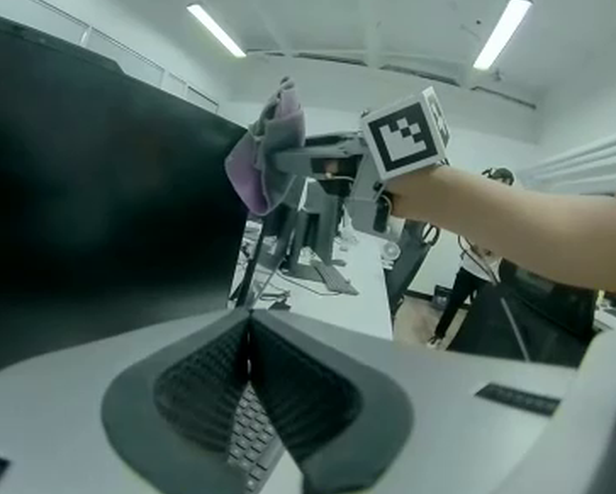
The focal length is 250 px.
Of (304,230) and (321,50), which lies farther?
(321,50)

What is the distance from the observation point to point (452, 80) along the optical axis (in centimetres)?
347.3

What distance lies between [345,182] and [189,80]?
3.988 meters

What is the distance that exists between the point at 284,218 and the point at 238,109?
3738 mm

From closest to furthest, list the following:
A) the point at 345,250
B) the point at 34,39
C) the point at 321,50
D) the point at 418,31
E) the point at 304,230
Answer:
the point at 34,39 < the point at 304,230 < the point at 345,250 < the point at 418,31 < the point at 321,50

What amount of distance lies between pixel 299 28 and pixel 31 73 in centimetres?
428.0

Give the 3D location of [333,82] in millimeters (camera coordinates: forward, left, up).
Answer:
(3716, -533, 2654)

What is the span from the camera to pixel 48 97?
3.72 inches

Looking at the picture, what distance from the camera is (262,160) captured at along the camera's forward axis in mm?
297

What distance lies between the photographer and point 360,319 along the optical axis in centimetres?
93.4

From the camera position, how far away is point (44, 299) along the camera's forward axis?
14.2 centimetres

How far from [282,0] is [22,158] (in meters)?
3.873

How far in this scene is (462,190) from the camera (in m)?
0.243

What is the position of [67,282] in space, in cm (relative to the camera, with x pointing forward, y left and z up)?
(15.6, 19.0, -4.1)

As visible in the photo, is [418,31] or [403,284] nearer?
[403,284]

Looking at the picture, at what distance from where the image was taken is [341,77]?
3691mm

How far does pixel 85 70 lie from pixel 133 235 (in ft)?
0.484

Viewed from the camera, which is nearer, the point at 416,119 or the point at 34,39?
the point at 34,39

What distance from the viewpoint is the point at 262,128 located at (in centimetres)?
27.7

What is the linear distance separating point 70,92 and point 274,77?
466.4cm

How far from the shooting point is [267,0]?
7.859ft

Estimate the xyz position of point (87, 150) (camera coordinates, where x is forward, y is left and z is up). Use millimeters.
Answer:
(135, 162, 66)

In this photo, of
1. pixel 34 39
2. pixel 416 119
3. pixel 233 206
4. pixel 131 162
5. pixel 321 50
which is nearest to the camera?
pixel 34 39
